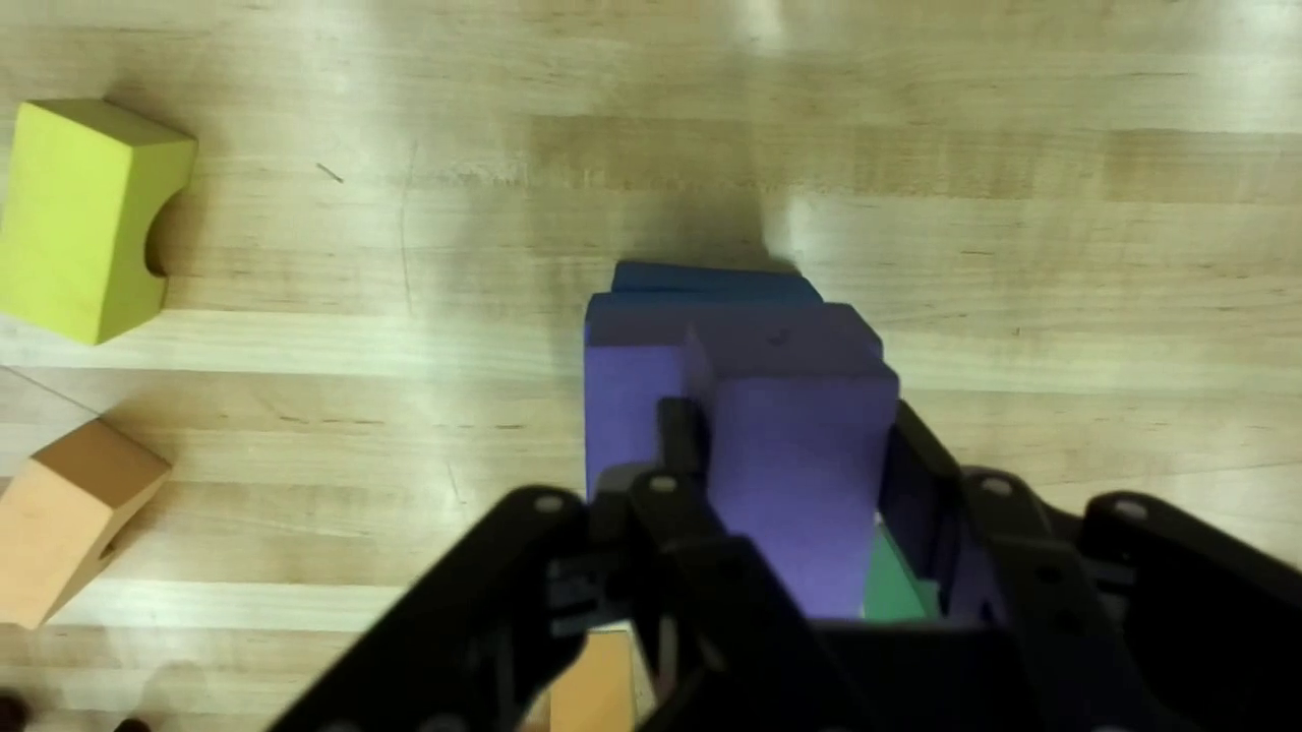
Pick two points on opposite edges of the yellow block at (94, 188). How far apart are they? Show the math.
Actual size ~ 8.1 cm
Endpoints: (62, 333), (113, 106)
Size in pixels = sqrt((113 - 62)**2 + (333 - 106)**2) = 233 px
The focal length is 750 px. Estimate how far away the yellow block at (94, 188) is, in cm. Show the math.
Distance from the camera = focal length * actual size / size in pixels = 750 * 8.1 / 233 = 26.1 cm
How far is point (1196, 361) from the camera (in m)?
0.30
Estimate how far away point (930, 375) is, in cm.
30.7
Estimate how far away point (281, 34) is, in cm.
26.2
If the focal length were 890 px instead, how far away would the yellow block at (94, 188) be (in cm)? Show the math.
Distance from the camera = focal length * actual size / size in pixels = 890 * 8.1 / 233 = 30.9 cm
